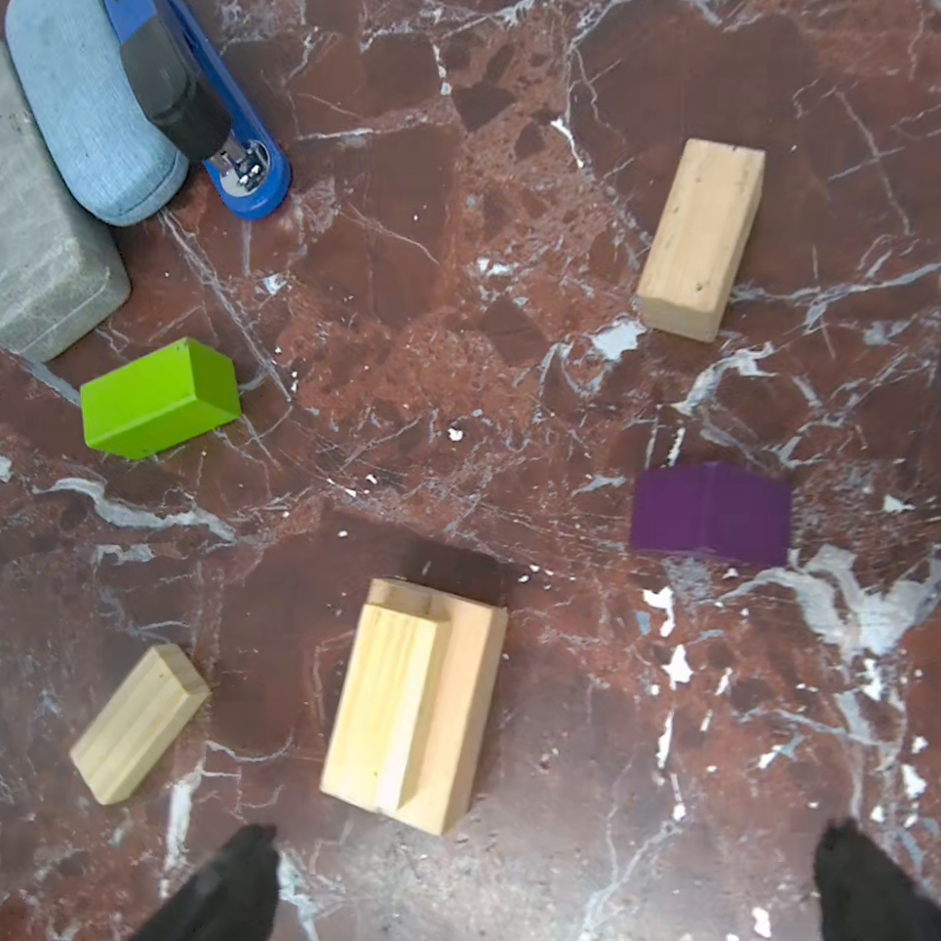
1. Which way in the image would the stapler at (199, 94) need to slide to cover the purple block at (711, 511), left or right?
Right
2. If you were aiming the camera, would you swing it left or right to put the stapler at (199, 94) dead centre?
Left
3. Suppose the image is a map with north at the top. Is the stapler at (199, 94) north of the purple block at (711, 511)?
Yes
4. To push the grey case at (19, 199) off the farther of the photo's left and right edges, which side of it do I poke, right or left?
Left
